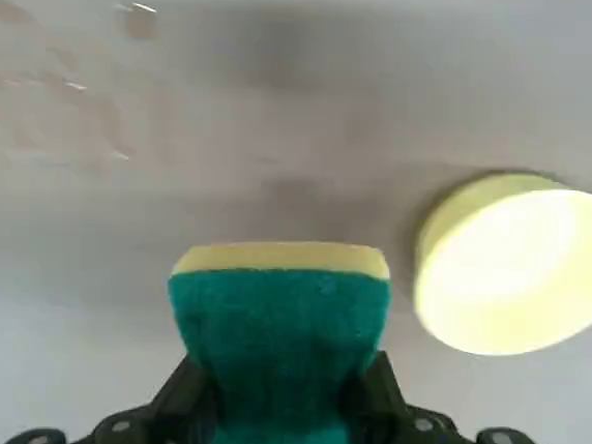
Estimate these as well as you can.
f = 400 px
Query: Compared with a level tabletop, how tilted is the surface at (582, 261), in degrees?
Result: 77 deg
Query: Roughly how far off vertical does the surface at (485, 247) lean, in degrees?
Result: 83 deg
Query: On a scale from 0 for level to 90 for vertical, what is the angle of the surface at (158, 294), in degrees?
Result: 0 deg
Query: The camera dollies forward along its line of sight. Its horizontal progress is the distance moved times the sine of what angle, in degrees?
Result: 32 deg
